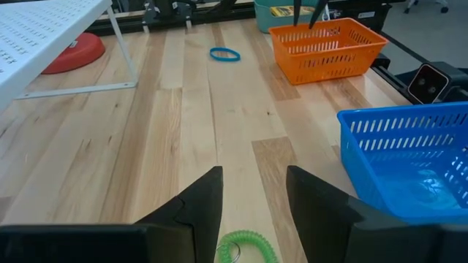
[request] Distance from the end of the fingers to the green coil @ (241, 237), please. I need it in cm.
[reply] 11.6 cm
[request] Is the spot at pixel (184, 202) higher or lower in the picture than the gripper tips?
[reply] lower
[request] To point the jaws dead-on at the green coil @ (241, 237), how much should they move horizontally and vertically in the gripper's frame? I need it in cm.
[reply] 0.5 cm to the left / 9.7 cm down
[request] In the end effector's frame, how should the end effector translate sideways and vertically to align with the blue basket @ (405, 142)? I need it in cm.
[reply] 17.1 cm to the right / 3.9 cm down
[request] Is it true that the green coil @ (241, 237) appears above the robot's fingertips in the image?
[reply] no
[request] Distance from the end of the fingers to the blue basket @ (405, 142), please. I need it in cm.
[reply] 22.2 cm
